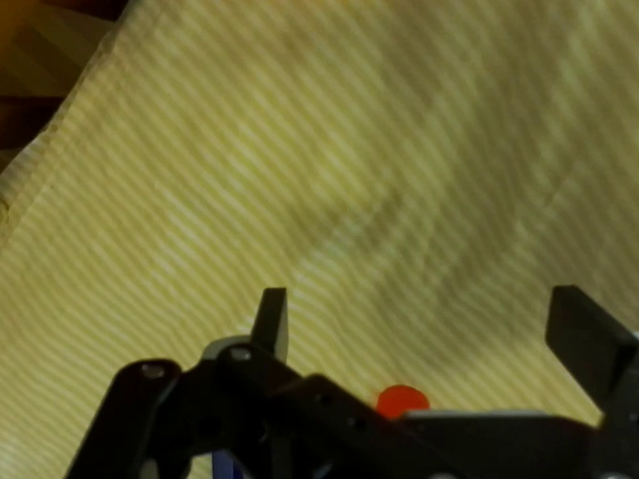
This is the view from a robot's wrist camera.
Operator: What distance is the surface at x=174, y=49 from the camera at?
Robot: 0.247 meters
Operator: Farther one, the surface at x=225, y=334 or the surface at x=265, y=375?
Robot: the surface at x=225, y=334
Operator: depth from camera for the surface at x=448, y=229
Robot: 0.253 meters
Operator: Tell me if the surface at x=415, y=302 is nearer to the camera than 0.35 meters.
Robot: yes
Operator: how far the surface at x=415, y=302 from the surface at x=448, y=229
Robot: 0.046 meters
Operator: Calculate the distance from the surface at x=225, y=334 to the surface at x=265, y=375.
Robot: 0.190 meters
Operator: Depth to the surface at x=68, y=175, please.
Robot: 0.276 meters
